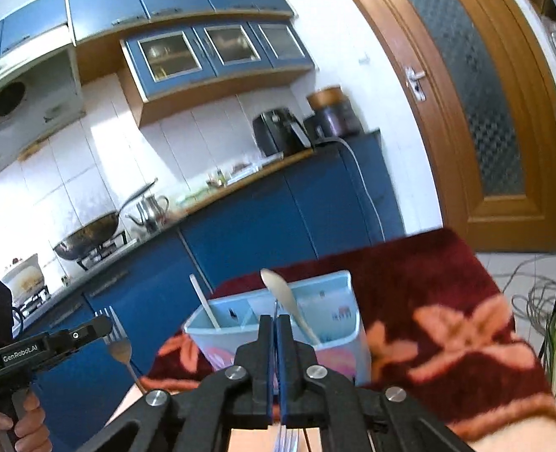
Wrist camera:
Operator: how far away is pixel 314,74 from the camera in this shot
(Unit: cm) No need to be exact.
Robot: 150 centimetres
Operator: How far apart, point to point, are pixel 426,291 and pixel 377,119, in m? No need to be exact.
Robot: 1.34 metres
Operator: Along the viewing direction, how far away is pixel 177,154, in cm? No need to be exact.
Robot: 127 centimetres
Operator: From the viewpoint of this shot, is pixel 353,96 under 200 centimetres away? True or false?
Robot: True
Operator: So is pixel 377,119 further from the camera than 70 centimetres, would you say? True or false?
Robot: True
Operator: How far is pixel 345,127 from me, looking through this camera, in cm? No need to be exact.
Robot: 134 centimetres
